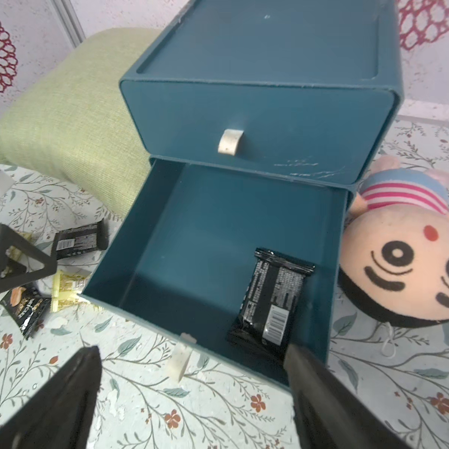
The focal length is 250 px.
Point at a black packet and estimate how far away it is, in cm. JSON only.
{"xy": [261, 328], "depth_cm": 21.0}
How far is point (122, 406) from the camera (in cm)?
27.3
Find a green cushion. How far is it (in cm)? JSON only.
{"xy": [66, 133], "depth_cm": 36.3}
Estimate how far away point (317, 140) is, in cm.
17.1
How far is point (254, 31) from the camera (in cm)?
20.2
